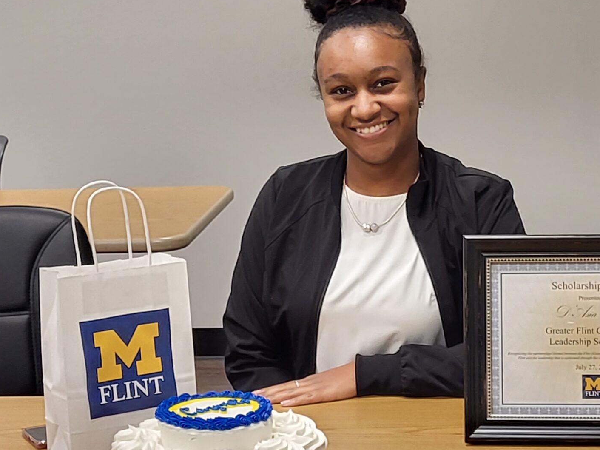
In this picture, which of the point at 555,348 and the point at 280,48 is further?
the point at 280,48

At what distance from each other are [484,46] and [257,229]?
106 inches

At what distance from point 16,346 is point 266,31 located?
2614 millimetres

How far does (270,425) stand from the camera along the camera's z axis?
4.26 feet

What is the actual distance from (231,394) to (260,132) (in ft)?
10.7

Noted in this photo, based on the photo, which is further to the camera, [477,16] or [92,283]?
[477,16]

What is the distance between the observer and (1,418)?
164cm

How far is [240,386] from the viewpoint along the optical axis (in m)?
1.94

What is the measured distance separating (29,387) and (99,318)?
2.70 feet

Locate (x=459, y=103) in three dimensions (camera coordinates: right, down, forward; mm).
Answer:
(612, -467, 4511)

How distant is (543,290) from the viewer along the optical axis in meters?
1.44

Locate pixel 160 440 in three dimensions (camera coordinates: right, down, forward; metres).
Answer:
(-0.15, 0.24, 1.31)

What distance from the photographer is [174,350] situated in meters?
1.45

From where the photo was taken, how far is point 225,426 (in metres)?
1.27

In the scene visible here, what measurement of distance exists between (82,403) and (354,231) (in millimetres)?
680

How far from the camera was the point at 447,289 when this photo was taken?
1905mm

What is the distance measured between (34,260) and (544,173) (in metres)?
2.78

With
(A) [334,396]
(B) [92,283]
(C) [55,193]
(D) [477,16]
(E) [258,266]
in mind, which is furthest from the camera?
(D) [477,16]

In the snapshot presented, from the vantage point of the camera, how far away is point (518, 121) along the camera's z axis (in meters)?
4.50

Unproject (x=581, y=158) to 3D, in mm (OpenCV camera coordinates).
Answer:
(1081, -257, 4486)

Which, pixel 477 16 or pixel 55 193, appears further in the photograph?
pixel 477 16

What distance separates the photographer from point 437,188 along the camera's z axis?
196cm

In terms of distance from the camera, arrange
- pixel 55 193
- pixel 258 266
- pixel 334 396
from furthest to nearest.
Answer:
pixel 55 193
pixel 258 266
pixel 334 396
